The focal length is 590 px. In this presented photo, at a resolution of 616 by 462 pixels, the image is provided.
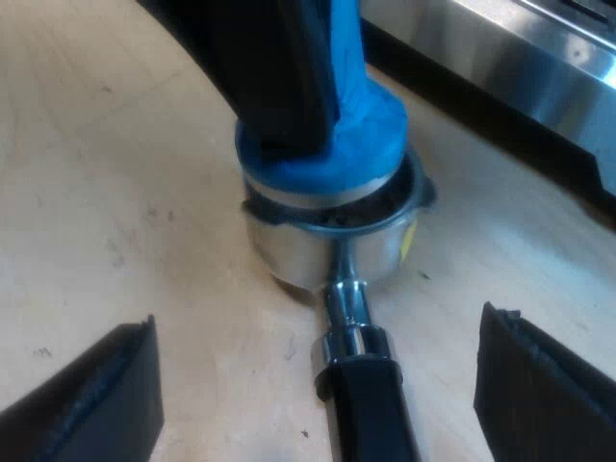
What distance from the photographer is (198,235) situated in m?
0.221

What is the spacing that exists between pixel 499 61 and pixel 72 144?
0.176 m

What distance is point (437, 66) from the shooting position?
0.870 ft

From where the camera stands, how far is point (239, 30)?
135mm

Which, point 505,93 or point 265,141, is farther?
point 505,93

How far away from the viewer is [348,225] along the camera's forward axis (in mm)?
176

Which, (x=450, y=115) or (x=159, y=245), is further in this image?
(x=450, y=115)

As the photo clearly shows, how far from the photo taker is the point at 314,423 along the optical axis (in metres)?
0.183

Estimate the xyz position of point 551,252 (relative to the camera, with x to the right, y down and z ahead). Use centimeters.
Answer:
(9.3, 0.4, 23.4)

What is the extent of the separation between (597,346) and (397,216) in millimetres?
91

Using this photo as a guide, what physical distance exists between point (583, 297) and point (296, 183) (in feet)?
0.419

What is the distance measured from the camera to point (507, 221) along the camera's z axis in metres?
0.241

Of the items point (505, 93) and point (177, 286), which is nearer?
point (177, 286)

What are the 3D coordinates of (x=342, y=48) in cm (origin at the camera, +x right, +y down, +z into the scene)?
(0.7, -4.9, 15.1)

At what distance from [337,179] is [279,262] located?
1.68 inches

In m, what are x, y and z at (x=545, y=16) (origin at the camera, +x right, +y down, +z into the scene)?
(0.087, -0.086, 0.226)

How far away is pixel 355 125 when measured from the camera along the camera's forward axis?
16.2cm

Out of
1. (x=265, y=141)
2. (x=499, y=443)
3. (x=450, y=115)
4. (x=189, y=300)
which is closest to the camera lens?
(x=499, y=443)

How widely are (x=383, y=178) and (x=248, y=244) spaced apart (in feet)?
0.234

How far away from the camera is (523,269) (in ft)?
0.746

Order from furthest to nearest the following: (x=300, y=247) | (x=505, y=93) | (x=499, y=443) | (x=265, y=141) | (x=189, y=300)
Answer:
(x=505, y=93), (x=189, y=300), (x=300, y=247), (x=265, y=141), (x=499, y=443)

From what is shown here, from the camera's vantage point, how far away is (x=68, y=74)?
0.266 metres

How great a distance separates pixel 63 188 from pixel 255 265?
0.081 m
